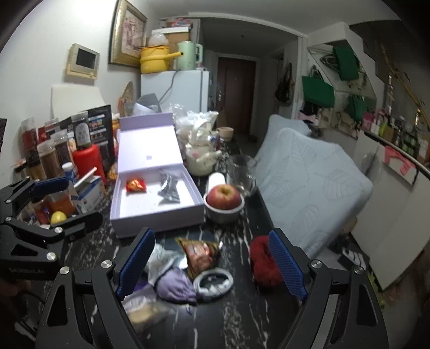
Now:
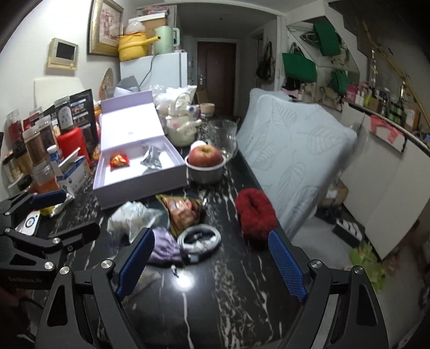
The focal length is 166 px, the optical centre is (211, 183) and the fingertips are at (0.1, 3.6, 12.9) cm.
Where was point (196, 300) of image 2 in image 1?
[205, 335]
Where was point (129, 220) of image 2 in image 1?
[149, 262]
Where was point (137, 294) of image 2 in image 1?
[152, 326]
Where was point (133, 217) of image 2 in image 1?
[153, 259]
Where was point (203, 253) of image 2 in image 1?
[216, 296]
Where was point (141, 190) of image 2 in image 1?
[158, 224]
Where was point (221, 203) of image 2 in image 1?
[235, 245]
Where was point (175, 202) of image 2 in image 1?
[193, 247]
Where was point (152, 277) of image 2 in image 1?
[167, 313]
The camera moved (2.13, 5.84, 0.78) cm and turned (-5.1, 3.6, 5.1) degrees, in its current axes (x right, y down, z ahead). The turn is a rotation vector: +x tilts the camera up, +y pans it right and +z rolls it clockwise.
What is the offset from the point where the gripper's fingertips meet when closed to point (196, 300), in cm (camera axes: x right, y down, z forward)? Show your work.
Match in image 1: (205, 335)
Lens distortion: too large to triangulate
Depth by eye ≈ 18.7 cm
Right of the camera ≈ -2.1 cm
Down from the camera ≈ 16.1 cm
From the fingertips = (right, down, depth) − fingertips = (-2.1, 16.1, 18.7) − (0.1, 3.6, 12.9) = (-2.2, 12.5, 5.8) cm
If I closed now, would that point be between the fingertips? no
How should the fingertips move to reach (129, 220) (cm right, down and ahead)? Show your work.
Match in image 1: (149, 262)
Lens distortion: too large to triangulate
Depth by eye ≈ 22.7 cm
Right of the camera ≈ -12.5 cm
Down from the camera ≈ 5.6 cm
From the fingertips = (right, down, depth) − fingertips = (-12.5, 5.6, 22.7) − (0.1, 3.6, 12.9) = (-12.6, 2.0, 9.8) cm
If I closed now, would that point be between the fingertips? no
